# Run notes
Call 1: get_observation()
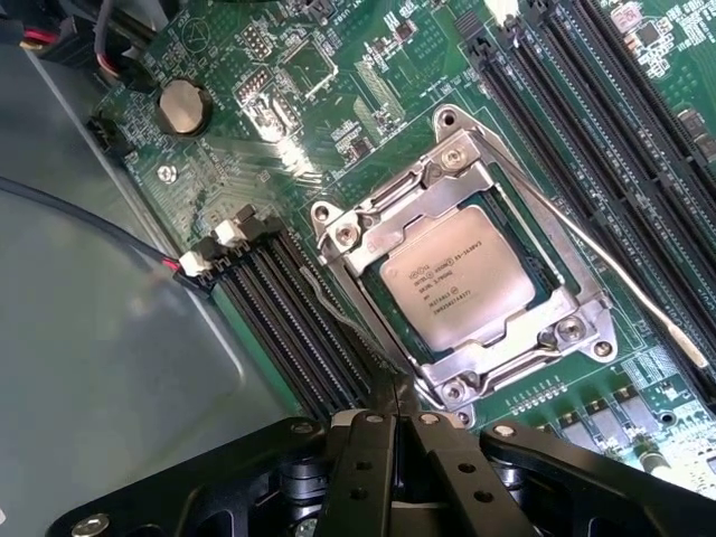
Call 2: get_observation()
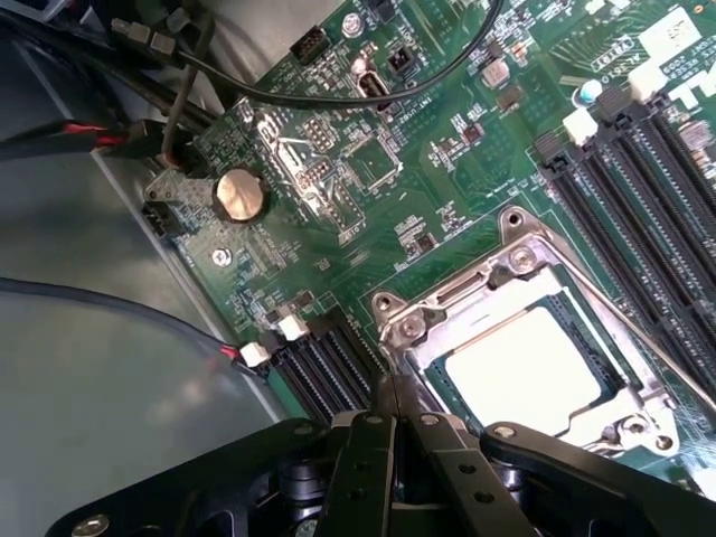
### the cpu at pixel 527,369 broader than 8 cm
Nope.

